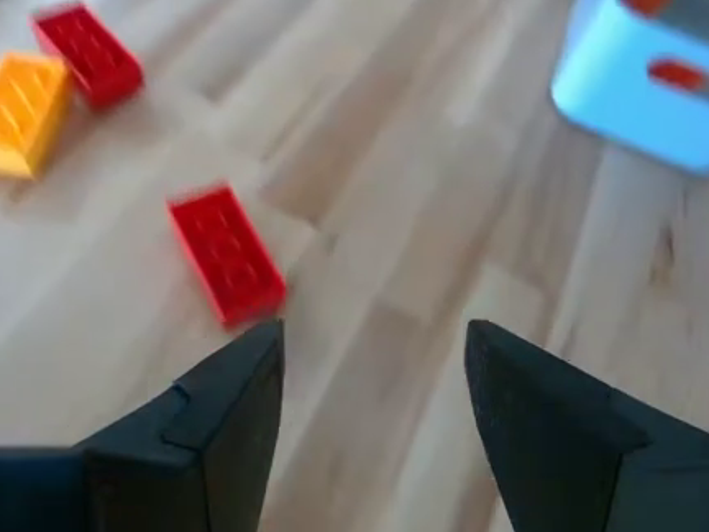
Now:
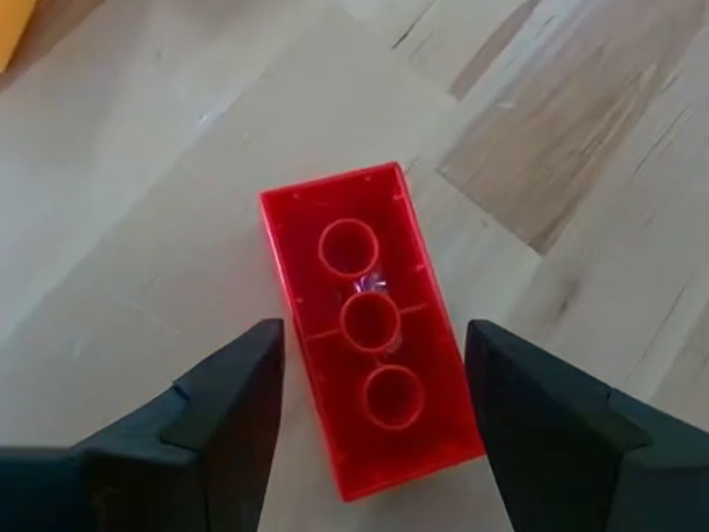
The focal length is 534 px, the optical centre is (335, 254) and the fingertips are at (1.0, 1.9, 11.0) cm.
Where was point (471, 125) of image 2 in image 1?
[273, 174]
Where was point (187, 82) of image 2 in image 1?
[127, 173]
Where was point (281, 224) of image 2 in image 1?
[180, 219]
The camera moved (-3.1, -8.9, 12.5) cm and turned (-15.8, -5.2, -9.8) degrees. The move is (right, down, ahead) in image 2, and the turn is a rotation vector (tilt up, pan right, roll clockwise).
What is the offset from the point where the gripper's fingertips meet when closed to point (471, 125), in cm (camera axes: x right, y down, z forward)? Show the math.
In image 1: (273, 174)
Lens distortion: small
Corrected for the turn = (273, 174) rotated by (15.8, 5.2, 9.8) degrees = (348, 8)
Parallax in x = 348 − 471 = -123 px
Pixels from centre = 348 − 335 = 13 px
Depth = (focal length × move right − pixels from centre × move ahead) / parallax = (534 × (-3.1) − 13 × 12.5) / (-123) = (-1655.4 − 162.5) / (-123) = -1817.9 / (-123) = 14.8 cm
Right of the camera = (x − centre x) × depth / focal length = (471 − 335) × 14.8 / 534 = 3.8 cm
Down from the camera = (y − centre y) × depth / focal length = (125 − 254) × 14.8 / 534 = -3.6 cm
From the fingertips = (right, down, depth) − fingertips = (3.8, -3.6, 14.8) − (1.0, 1.9, 11.0) = (2.8, -5.5, 3.8) cm
Would closing now pinch that exact spot? no
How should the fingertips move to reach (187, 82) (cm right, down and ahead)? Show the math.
In image 1: (127, 173)
Lens distortion: small
Corrected for the turn = (127, 173) rotated by (15.8, 5.2, 9.8) degrees = (195, -16)
Parallax in y = -16 − 82 = -98 px
Pixels from centre = -16 − 254 = -270 px
Depth = (focal length × move down − pixels from centre × move ahead) / parallax = (534 × (-8.9) − (-270) × 12.5) / (-98) = (-4752.6 − (-3375)) / (-98) = -1377.6 / (-98) = 14.1 cm
Right of the camera = (x − centre x) × depth / focal length = (187 − 335) × 14.1 / 534 = -3.9 cm
Down from the camera = (y − centre y) × depth / focal length = (82 − 254) × 14.1 / 534 = -4.5 cm
From the fingertips = (right, down, depth) − fingertips = (-3.9, -4.5, 14.1) − (1.0, 1.9, 11.0) = (-4.9, -6.4, 3.1) cm
Would closing now pinch that exact spot? no
